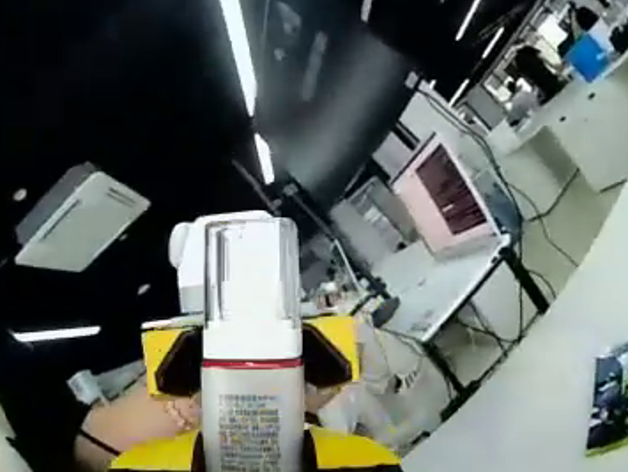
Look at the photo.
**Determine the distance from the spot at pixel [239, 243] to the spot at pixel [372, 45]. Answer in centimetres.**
55.8

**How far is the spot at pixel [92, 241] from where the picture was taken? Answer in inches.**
109.6

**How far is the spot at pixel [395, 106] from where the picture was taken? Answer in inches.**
24.1

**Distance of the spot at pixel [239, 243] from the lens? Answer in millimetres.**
108

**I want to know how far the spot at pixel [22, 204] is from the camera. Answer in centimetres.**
209.1

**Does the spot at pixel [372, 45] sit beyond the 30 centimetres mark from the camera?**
Yes

